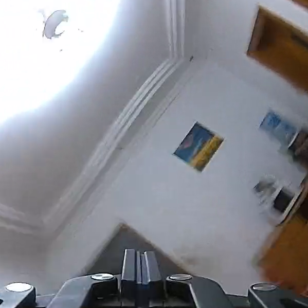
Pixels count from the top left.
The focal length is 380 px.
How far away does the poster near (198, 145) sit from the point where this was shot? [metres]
4.25
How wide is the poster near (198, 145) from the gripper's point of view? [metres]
0.38
